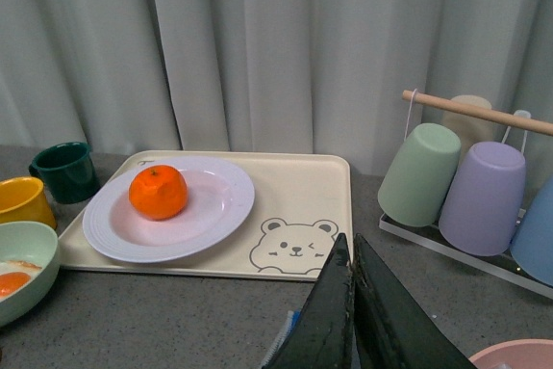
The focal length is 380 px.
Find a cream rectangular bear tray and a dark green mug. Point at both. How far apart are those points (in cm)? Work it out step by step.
Cream rectangular bear tray: at (302, 190), depth ≈ 59.3 cm
Dark green mug: at (64, 167), depth ≈ 53.5 cm
Gap in the image plane ≈ 33.6 cm
Depth gap = 59.3 - 53.5 = 5.8 cm
Distance = sqrt(gap in the image plane^2 + depth gap^2) = sqrt(33.6^2 + 5.8^2) = 34.1 cm
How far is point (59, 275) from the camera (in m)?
0.45
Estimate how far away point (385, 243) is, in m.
0.50
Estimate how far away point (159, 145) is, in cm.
66.9
